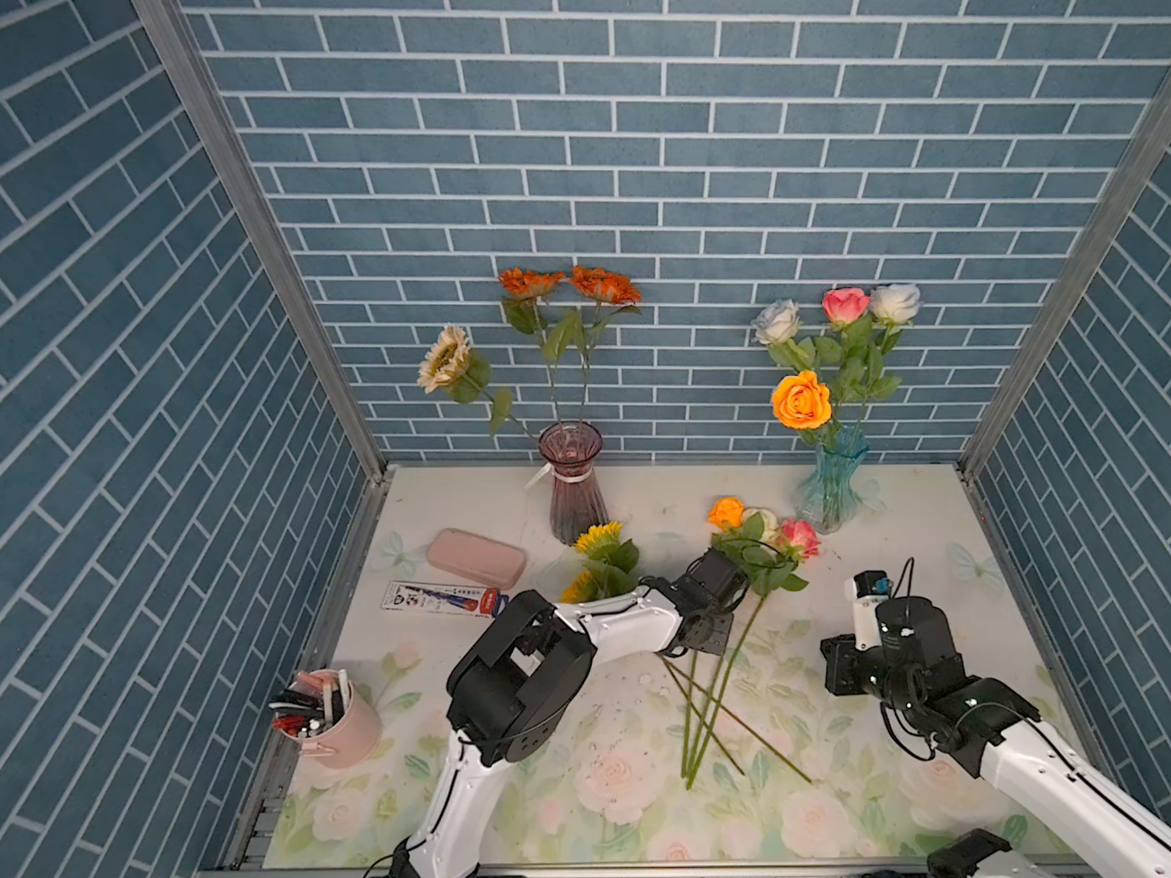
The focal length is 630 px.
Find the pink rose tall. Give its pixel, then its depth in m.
(847, 306), 0.952 m
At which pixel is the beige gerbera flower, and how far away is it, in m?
(449, 365), 0.766 m
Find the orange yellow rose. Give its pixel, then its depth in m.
(800, 400), 0.827 m
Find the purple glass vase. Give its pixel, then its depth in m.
(573, 446), 1.011 m
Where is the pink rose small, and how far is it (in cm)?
(799, 540), 106.7 cm
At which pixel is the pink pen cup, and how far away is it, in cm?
(338, 722), 79.0 cm
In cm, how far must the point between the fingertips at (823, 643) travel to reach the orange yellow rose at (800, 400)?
32.6
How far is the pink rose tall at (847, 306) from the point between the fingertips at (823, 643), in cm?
50.8
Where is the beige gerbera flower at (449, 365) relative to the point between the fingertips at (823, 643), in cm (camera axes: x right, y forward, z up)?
-47.9, -7.3, 35.5
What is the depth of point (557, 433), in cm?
99.2
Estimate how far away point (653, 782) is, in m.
0.853
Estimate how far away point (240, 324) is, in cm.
87.1
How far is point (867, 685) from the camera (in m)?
0.709
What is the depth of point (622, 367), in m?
1.100
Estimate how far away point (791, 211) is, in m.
0.889
